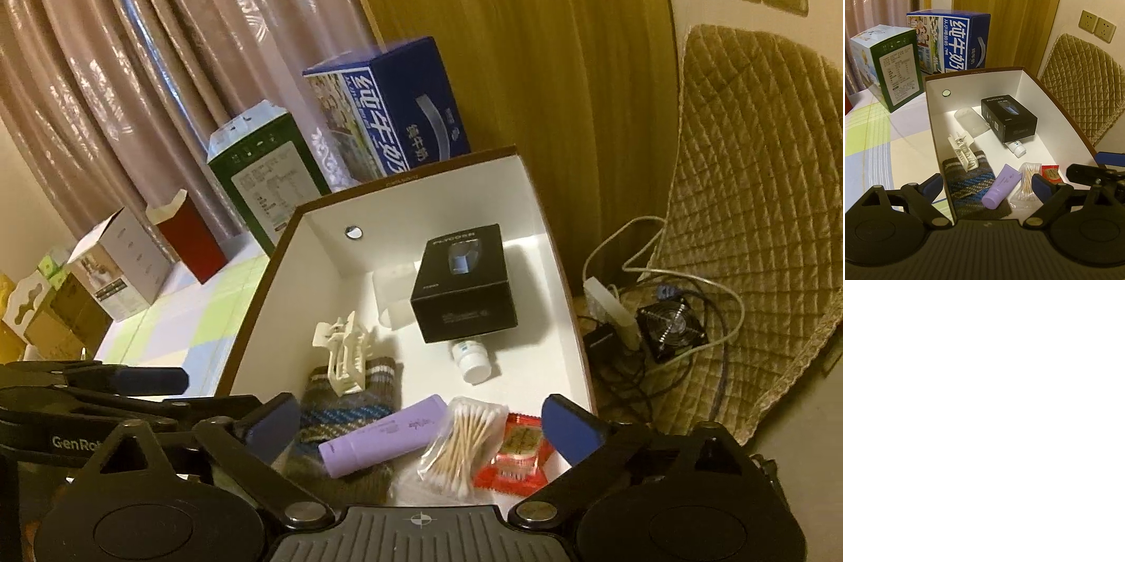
Operator: Which lies at a shorter distance from the camera: the small white bottle at x=1018, y=148 or pixel x=1102, y=142?
Robot: The small white bottle at x=1018, y=148.
Operator: Could you estimate how far the purple tube at x=1002, y=187 is from the camera in meters?
Robot: 0.262 metres.
Operator: Need to know how much deeper the black carton at x=1009, y=117 is than the knitted striped cloth at x=968, y=185. Give it in meters.
Robot: 0.042 metres.
Operator: How far off is pixel x=887, y=46 from whoever took this picture in meters?
Robot: 0.259 metres.
Operator: Need depth of pixel x=888, y=167 from the camera. Give it in meters.
Robot: 0.298 metres.
Operator: What is the direct line distance between the knitted striped cloth at x=968, y=185 and the purple tube at x=1002, y=187 in meters?
Robot: 0.059 metres.
Operator: What's the z-distance of the brown box at x=1063, y=112 from the camera in meters?
Robot: 0.286 metres.
